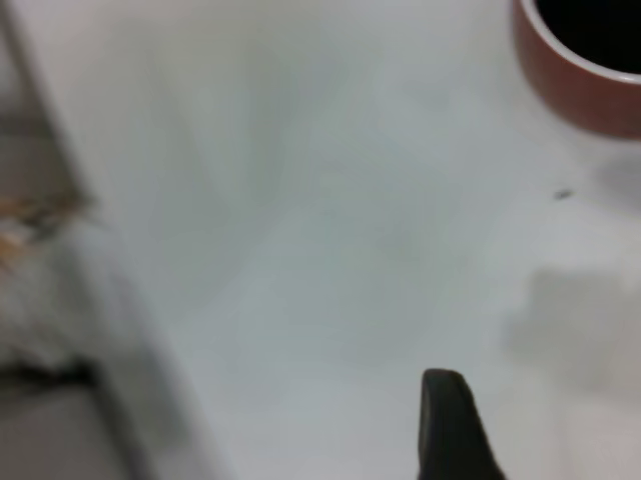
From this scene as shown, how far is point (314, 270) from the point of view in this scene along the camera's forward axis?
0.32m

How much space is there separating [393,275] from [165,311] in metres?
0.14

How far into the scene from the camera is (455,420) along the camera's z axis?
0.328 ft

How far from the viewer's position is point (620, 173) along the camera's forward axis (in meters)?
0.25

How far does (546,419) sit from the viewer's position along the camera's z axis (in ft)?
0.87

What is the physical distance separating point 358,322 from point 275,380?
0.06m

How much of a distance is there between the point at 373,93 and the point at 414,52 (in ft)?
0.09

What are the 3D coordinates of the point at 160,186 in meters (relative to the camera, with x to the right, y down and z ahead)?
(-0.093, -0.035, 0.368)

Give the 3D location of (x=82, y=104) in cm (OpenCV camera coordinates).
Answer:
(-15.3, -9.3, 40.4)

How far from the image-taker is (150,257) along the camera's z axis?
36.7 centimetres

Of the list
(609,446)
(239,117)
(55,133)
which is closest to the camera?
(609,446)

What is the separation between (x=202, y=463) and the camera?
358 mm

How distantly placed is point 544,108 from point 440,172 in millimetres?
52

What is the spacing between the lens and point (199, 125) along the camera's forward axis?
1.159 ft

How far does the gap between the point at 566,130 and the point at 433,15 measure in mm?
81

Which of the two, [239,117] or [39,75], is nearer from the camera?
[239,117]

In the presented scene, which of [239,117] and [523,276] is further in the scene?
[239,117]

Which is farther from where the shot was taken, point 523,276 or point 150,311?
point 150,311

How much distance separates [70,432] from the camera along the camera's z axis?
396 millimetres

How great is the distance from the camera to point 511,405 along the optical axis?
27.0 cm

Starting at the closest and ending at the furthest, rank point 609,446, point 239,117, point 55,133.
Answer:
point 609,446 < point 239,117 < point 55,133

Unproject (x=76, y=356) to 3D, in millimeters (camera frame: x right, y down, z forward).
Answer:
(-166, 78, 428)

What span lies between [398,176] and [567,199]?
0.249 feet
